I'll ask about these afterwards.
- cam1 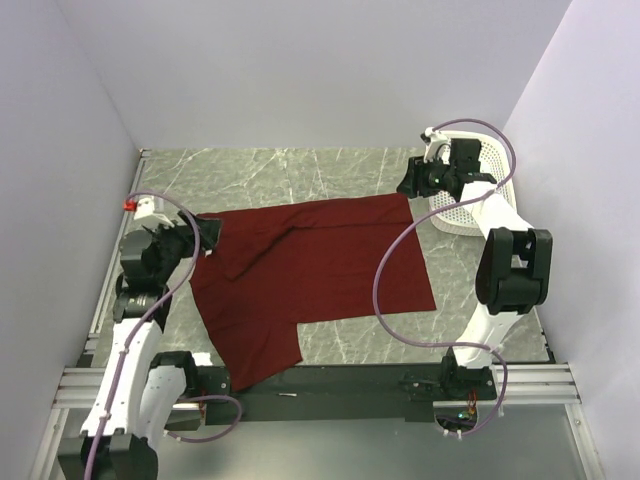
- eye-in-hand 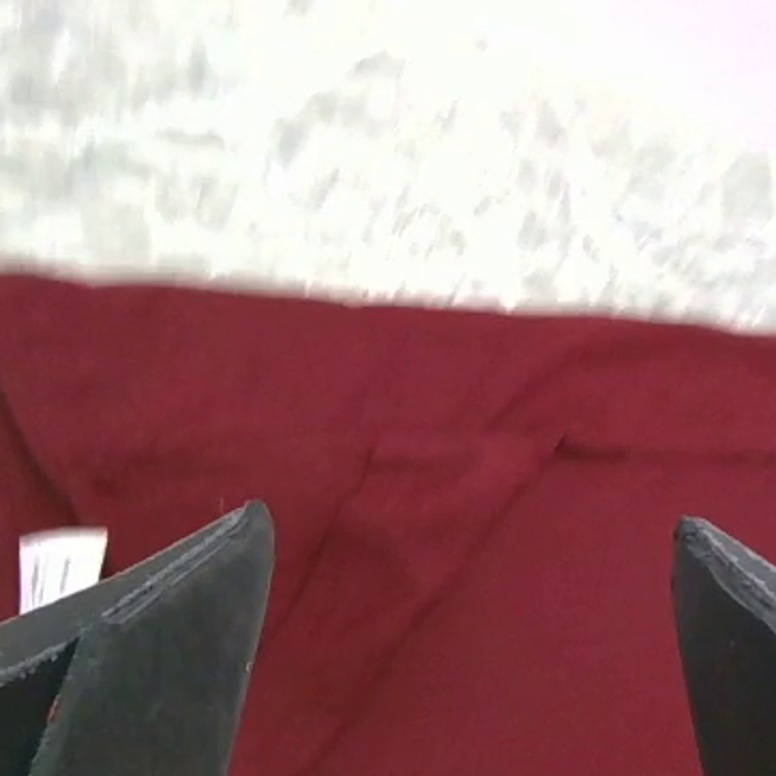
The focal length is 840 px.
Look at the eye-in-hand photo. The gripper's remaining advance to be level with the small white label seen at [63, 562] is 73 mm.
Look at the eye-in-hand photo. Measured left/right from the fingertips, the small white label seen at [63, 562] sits 155 mm to the left.
